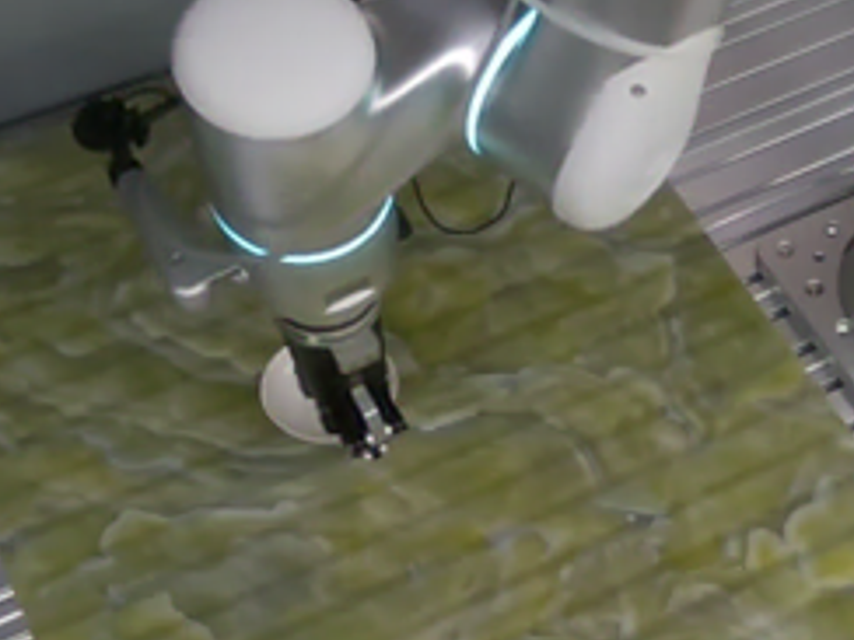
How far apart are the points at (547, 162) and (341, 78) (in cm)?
11.6
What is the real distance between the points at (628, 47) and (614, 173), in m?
0.065
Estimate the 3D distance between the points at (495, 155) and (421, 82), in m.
0.062
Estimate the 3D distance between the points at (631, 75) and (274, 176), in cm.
18.3
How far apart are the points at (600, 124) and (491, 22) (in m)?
0.076
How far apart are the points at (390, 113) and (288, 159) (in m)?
0.056
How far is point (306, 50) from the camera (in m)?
0.733
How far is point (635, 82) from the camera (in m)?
0.780
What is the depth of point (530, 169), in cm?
82.6
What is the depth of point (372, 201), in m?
0.860
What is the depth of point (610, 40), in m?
0.769
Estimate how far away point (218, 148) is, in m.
0.789
